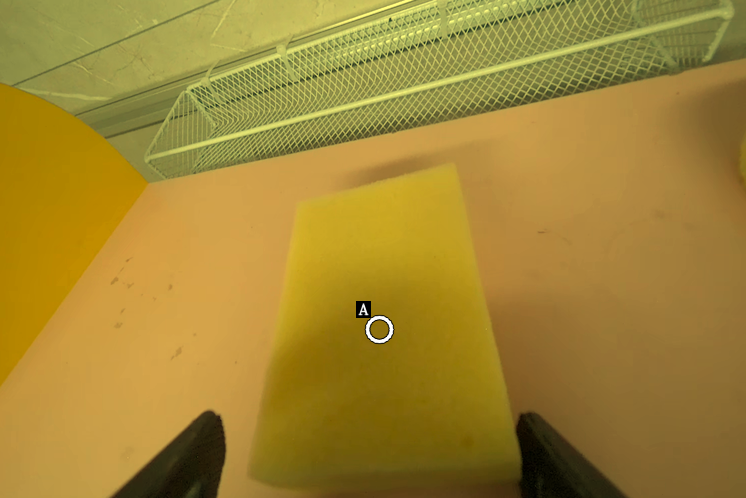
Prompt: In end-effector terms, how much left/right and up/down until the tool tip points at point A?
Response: Right: 0 centimeters, up: 2 centimeters.

